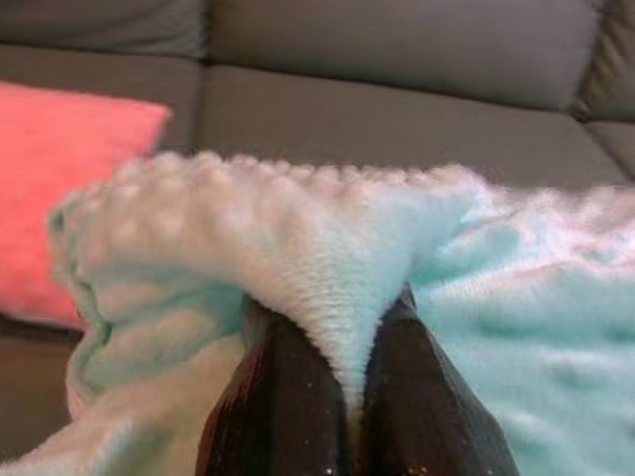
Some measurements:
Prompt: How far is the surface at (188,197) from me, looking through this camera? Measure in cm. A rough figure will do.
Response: 11 centimetres

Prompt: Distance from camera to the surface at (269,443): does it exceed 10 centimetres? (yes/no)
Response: No

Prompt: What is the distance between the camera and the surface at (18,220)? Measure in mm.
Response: 380 millimetres

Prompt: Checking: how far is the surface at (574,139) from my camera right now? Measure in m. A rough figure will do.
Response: 0.83 metres

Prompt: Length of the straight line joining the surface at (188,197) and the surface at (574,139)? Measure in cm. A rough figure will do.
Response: 83 centimetres

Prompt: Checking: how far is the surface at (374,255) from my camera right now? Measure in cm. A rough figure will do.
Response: 8 centimetres

